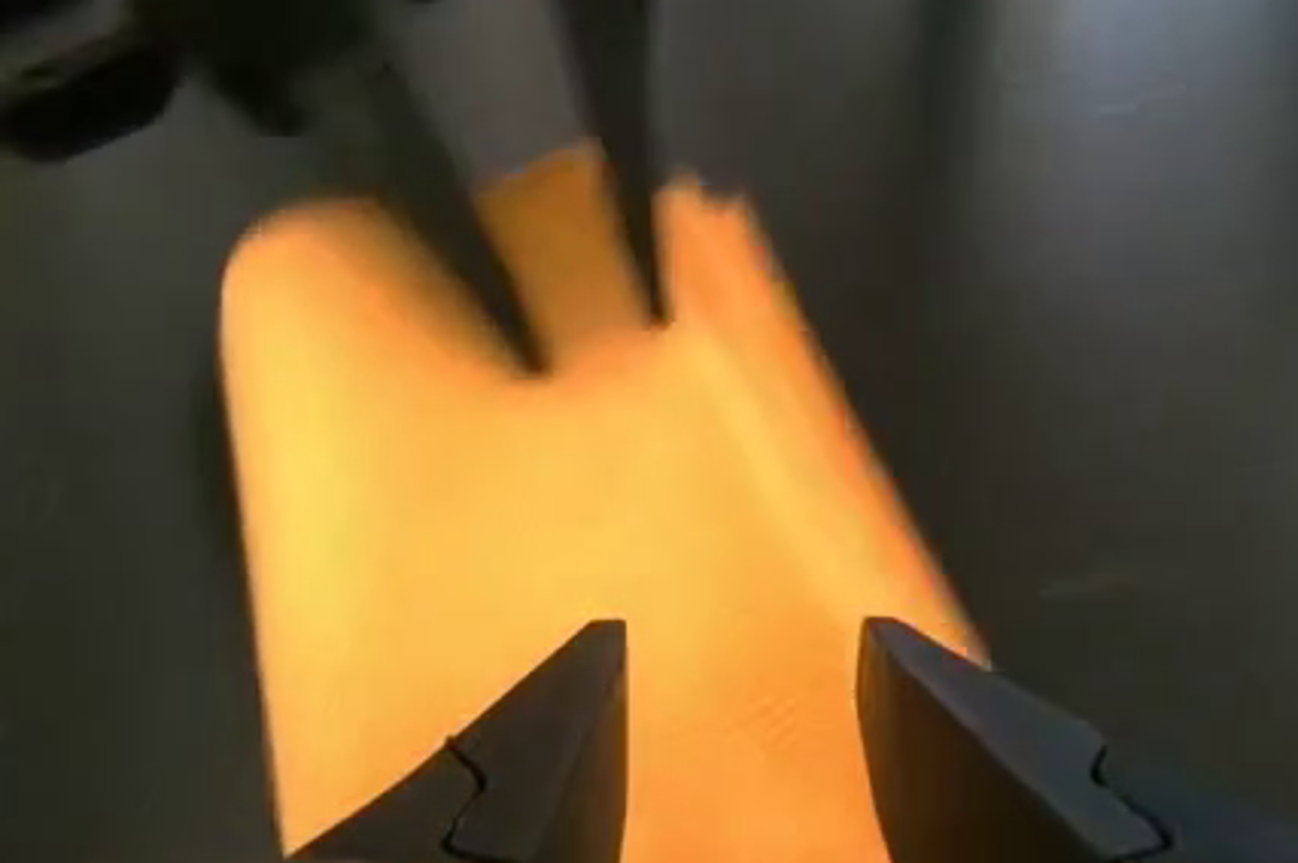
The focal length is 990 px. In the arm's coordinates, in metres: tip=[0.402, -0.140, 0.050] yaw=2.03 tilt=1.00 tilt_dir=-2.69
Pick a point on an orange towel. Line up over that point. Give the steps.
Orange towel: pixel (484, 505)
Where the gripper would land: (731, 797)
Offset right in the image ≈ -0.039 m
Offset up in the image ≈ 0.049 m
Image right, in the arm's axes = (cos(yaw), sin(yaw)) = (cos(2.03), sin(2.03)) = (-0.443, 0.896)
Image up, in the arm's axes = (-sin(yaw), cos(yaw)) = (-0.896, -0.443)
Move = offset right * image right + offset up * image up = -0.039 * (-0.443, 0.896) + 0.049 * (-0.896, -0.443) = (-0.027, -0.057) m
Target = tip + move = (0.402, -0.140) + (-0.027, -0.057) = (0.375, -0.197) m
Distance to move = sqrt((-0.027)^2 + (-0.057)^2) = 0.063 m
Lined up before moving (within 0.02 m)? 0.063 >= 0.02, so no
